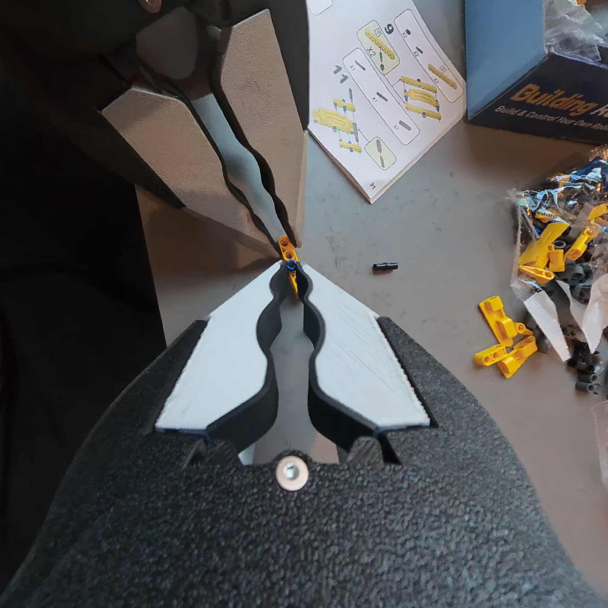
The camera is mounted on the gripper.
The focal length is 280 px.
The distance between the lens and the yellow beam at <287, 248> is 16 cm.
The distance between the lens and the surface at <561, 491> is 22 cm.
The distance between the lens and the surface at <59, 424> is 20 cm.
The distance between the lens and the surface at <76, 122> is 9 cm.
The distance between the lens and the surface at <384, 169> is 19 cm.
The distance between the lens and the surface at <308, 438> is 17 cm.
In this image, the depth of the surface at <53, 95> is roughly 8 cm.
